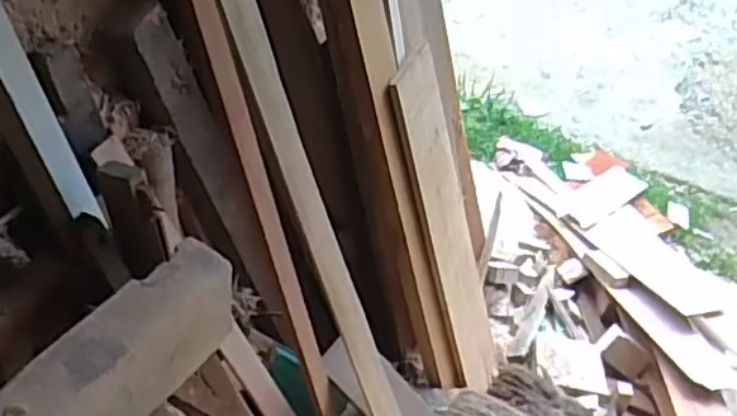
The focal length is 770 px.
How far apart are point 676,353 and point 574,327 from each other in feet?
0.746

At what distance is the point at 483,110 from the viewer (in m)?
2.406

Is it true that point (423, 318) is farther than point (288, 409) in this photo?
Yes

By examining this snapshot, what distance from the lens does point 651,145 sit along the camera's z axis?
2.408 m

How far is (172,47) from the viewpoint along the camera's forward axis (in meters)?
1.007

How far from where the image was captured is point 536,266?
1791 mm

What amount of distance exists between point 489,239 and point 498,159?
1.709 ft

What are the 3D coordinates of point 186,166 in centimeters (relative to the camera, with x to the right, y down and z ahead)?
(-25.5, -5.8, 107.7)

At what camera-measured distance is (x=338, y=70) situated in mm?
1122

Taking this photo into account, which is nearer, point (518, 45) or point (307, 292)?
point (307, 292)

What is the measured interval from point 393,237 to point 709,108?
1.879 meters

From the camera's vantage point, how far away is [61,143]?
2.720 feet

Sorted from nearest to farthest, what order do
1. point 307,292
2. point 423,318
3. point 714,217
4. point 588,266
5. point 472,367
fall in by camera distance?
point 307,292 → point 423,318 → point 472,367 → point 588,266 → point 714,217

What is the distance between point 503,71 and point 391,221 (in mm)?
1595

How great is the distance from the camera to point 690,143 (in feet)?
7.960

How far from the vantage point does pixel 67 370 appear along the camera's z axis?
2.256ft

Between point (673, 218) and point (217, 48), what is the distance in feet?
5.474

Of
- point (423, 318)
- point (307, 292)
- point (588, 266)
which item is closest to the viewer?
point (307, 292)

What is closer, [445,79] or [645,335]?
[445,79]

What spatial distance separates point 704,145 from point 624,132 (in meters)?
0.253

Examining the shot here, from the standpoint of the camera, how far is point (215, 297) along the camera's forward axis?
804 millimetres

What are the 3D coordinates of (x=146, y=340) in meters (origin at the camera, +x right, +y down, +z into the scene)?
(-0.212, 0.126, 0.732)

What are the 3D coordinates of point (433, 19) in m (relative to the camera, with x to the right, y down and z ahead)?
(0.110, -0.319, 1.300)
